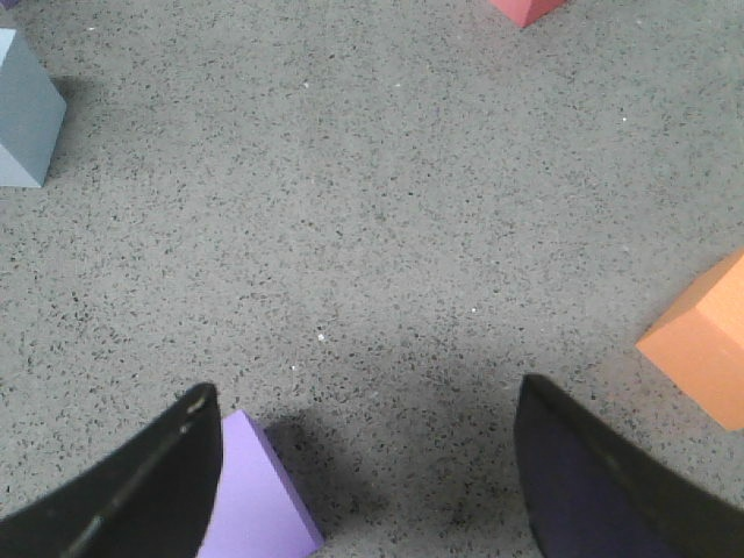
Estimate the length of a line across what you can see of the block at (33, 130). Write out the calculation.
True size ≈ 7.3 cm
Opposite edges: (33, 54), (33, 186)
Size in the image = 186 − 54 = 132 px
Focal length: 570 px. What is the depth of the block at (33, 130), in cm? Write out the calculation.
Distance = focal length × true size / size in the image = 570 × 7.3 / 132 = 31.5 cm
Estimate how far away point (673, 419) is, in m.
0.293
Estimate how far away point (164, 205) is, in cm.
33.2
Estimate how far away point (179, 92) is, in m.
0.365
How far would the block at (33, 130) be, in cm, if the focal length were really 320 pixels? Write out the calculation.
Distance = focal length × true size / size in the image = 320 × 7.3 / 132 = 17.7 cm
